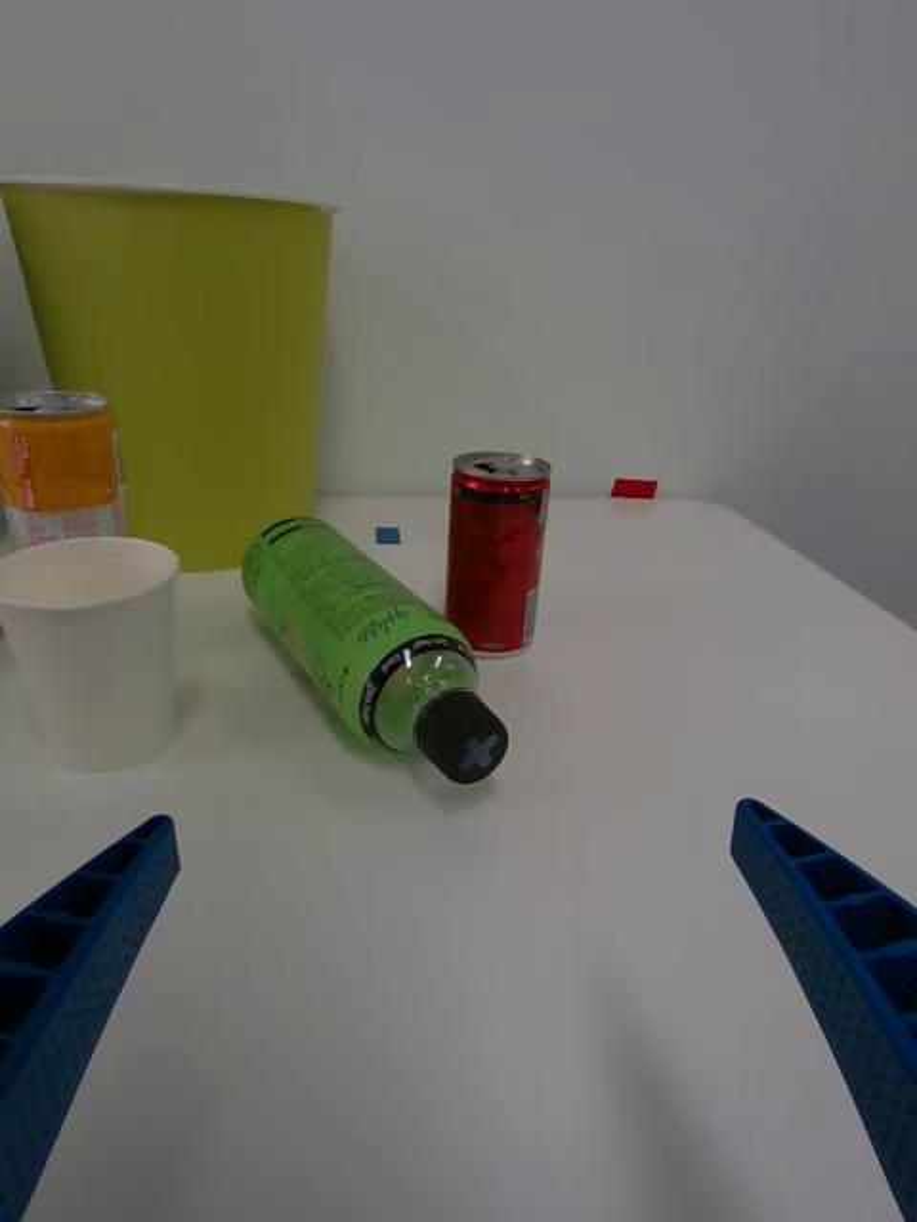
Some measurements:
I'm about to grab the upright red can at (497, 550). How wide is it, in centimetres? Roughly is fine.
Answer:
5
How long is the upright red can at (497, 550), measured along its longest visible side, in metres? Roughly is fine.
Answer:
0.11
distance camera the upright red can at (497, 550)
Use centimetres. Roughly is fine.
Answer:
39
